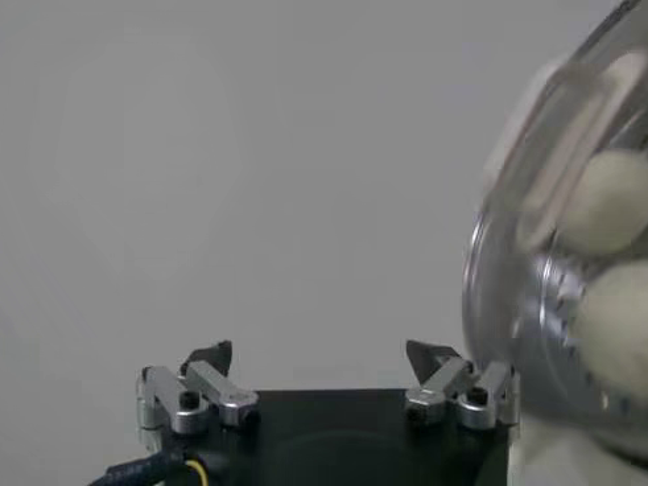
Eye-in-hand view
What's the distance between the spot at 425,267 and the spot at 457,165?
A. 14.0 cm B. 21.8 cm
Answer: A
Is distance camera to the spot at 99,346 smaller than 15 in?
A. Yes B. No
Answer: B
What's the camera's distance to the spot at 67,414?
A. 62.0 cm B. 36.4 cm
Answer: A
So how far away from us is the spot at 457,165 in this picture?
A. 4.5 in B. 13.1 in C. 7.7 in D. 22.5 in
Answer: D
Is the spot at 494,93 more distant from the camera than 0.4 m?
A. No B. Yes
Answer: B
